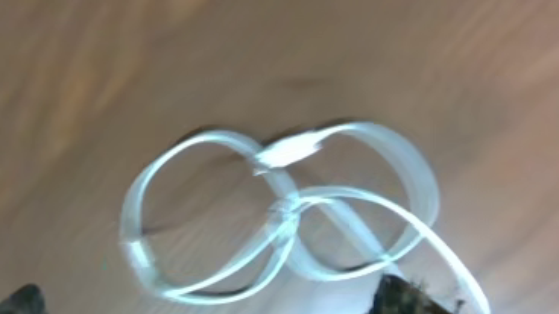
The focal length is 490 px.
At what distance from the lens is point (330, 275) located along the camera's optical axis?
11.96 inches

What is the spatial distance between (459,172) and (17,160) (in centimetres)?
26.4

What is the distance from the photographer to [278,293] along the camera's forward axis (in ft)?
0.989

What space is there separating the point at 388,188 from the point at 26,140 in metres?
0.219

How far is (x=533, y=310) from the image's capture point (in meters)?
0.317

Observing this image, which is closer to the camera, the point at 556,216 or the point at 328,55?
the point at 328,55

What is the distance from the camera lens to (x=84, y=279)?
29.0cm

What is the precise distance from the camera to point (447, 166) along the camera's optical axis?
0.306 m

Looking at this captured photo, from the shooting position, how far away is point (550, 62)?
1.010 ft

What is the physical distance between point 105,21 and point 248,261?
16.8cm

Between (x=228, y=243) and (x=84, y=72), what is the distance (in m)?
0.135

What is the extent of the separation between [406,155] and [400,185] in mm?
18

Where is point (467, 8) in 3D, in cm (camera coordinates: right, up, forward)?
(10.5, 8.5, 30.0)

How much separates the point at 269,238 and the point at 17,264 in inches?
6.19

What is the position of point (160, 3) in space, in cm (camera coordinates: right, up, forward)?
(-7.1, 9.1, 28.3)

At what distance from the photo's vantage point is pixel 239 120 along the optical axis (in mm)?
292

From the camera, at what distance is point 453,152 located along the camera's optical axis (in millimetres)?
306

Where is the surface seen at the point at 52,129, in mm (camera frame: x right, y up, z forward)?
(-138, 17, 282)

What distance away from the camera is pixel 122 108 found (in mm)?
285

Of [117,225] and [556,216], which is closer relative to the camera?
[117,225]

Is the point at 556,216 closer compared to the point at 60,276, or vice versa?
the point at 60,276
